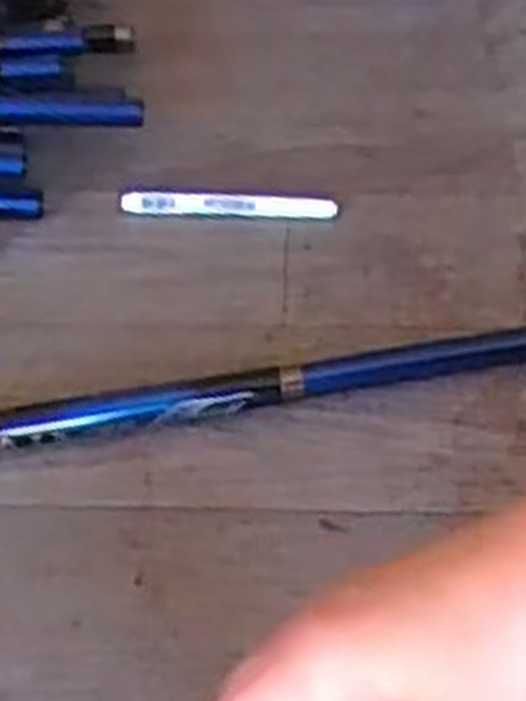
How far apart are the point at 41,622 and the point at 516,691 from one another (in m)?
0.25

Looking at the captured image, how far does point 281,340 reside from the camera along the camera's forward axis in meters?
0.66

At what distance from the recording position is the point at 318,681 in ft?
1.16

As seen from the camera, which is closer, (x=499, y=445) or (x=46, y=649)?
(x=46, y=649)

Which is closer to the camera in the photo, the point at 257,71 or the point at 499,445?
the point at 499,445

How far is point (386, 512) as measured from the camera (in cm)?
57.4

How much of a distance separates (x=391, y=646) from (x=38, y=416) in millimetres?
292

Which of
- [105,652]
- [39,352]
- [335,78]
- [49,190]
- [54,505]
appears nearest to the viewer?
[105,652]

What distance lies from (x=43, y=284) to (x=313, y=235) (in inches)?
5.98

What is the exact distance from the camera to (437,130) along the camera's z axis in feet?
2.59

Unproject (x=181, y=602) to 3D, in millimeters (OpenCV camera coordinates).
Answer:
(-33, 104, 537)

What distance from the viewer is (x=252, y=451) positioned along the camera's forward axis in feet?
1.96

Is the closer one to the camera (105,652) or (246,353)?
(105,652)

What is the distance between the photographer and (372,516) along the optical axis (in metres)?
0.57

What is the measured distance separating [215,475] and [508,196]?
0.26 meters

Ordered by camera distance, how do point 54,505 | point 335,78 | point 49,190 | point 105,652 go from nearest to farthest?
point 105,652 < point 54,505 < point 49,190 < point 335,78

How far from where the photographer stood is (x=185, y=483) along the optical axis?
587 mm

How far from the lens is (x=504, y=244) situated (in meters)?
0.71

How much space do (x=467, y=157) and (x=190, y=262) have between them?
0.19 meters

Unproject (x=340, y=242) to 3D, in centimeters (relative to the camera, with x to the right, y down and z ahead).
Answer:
(4.3, -6.0, 72.1)

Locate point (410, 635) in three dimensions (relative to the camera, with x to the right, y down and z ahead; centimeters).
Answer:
(3.9, 7.5, 34.3)

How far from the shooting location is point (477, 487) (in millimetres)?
580

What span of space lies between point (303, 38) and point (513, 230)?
9.26 inches
